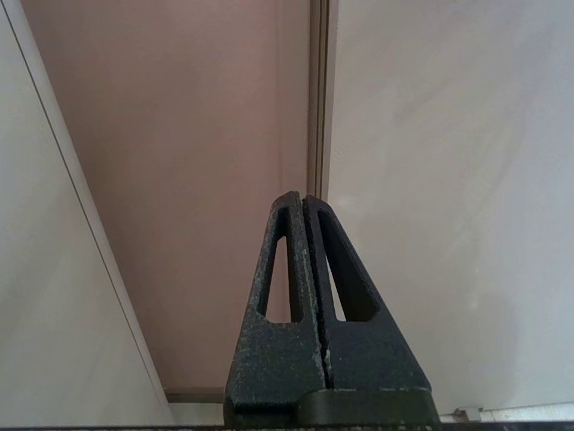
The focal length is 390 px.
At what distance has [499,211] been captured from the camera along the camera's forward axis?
517 millimetres

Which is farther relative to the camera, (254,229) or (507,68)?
(254,229)

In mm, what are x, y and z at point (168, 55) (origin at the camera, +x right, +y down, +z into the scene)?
(-145, -194, 466)

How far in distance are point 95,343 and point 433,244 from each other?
17.92 inches

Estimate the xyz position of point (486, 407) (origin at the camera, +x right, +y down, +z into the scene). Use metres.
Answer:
(0.416, 0.403, 0.821)

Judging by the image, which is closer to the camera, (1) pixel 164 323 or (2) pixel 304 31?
(2) pixel 304 31

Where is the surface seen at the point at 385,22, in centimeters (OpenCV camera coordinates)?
(9.4, -18.5, 37.9)

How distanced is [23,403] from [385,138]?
446 millimetres

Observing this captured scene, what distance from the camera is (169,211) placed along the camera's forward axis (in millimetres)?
595

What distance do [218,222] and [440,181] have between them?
32.4 cm

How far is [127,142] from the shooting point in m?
0.529

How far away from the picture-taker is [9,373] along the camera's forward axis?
1.022 feet

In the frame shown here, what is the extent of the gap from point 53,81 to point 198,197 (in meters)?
0.242

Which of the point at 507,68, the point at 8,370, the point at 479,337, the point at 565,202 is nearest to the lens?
the point at 8,370

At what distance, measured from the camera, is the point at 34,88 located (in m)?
0.366

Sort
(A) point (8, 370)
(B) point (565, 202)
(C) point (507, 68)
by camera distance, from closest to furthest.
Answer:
(A) point (8, 370)
(C) point (507, 68)
(B) point (565, 202)

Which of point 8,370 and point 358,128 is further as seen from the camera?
point 358,128

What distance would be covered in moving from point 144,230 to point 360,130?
1.233 feet

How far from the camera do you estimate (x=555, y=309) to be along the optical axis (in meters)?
0.644

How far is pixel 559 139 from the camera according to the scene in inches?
18.26

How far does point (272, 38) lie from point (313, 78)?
76mm

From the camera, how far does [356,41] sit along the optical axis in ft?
1.272

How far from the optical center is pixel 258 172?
21.85 inches
